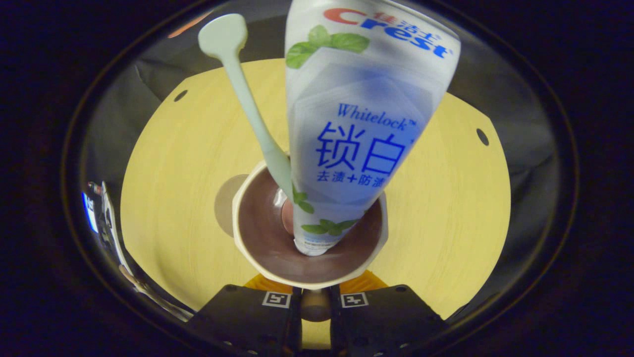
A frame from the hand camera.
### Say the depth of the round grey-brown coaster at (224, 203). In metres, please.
roughly 0.201 metres

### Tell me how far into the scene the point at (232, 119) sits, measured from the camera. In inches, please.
roughly 8.8 inches

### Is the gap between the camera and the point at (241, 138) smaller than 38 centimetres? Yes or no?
yes

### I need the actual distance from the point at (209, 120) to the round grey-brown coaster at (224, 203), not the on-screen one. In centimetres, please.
roughly 18.3 centimetres

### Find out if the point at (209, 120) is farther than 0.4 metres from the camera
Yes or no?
no

